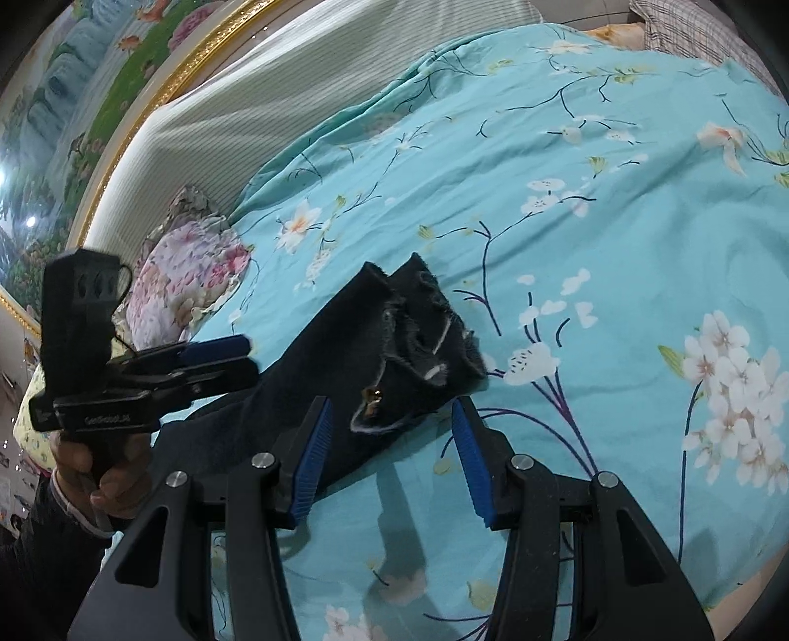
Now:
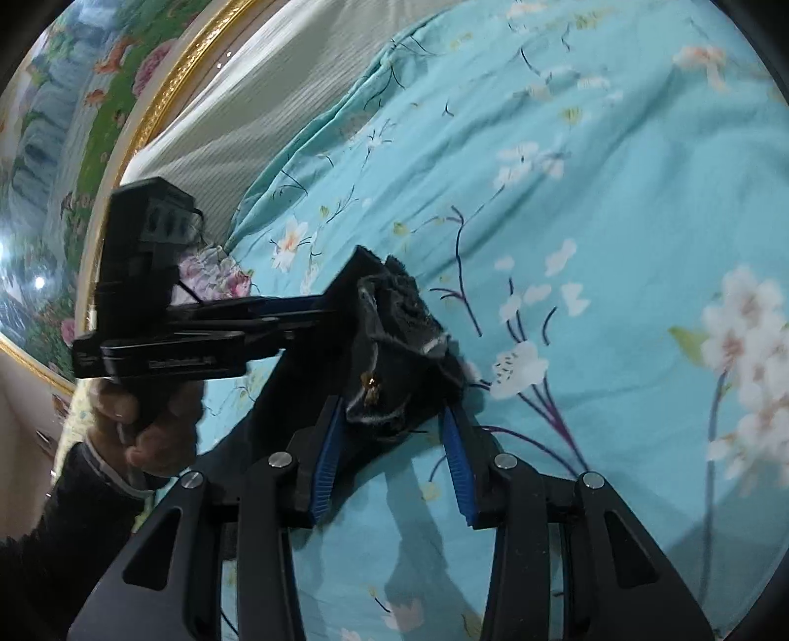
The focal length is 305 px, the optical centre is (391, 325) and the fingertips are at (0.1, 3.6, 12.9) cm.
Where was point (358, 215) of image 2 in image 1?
[379, 211]
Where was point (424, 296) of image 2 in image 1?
[447, 295]
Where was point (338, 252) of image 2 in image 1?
[354, 243]
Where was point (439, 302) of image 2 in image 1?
[462, 302]
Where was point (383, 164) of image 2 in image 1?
[410, 168]
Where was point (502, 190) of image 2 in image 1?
[528, 216]
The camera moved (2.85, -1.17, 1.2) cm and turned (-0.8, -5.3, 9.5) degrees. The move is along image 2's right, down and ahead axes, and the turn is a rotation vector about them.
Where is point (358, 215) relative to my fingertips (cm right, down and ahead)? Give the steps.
Match in image 1: (379, 211)
Lens distortion: small
With the camera's turn undone = (379, 211) rotated by (0.8, 5.3, -9.5) degrees = (388, 208)
Shift in x = 388 - 358 = 30 px
Pixels from centre = 388 - 391 = -3 px
Depth = (focal length × move right - pixels from centre × move ahead) / shift = (305 × 2.85 - (-3) × 1.2) / 30 = (869.25 - (-3.6)) / 30 = 872.85 / 30 = 29.1 cm
Right of the camera ≈ -3.4 cm
Down from the camera ≈ -11.1 cm
Offset = (right, down, depth) - fingertips = (-3.4, -11.1, 29.1) - (0.1, 3.6, 12.9) = (-3.5, -14.7, 16.2) cm
Is that point where the fingertips would close? no
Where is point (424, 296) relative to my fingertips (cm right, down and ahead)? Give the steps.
Match in image 1: (447, 295)
Lens distortion: small
With the camera's turn undone = (447, 295) rotated by (0.8, 5.3, -9.5) degrees = (470, 279)
Shift in x = 470 - 424 = 46 px
Pixels from centre = 470 - 391 = 79 px
Depth = (focal length × move right - pixels from centre × move ahead) / shift = (305 × 2.85 - 79 × 1.2) / 46 = (869.25 - 94.8) / 46 = 774.45 / 46 = 16.8 cm
Right of the camera = (x - centre x) × depth / focal length = (424 - 391) × 16.8 / 305 = 1.8 cm
Down from the camera = (y - centre y) × depth / focal length = (296 - 325) × 16.8 / 305 = -1.6 cm
Offset = (right, down, depth) - fingertips = (1.8, -1.6, 16.8) - (0.1, 3.6, 12.9) = (1.7, -5.2, 3.9) cm
Is that point where the fingertips would close? no
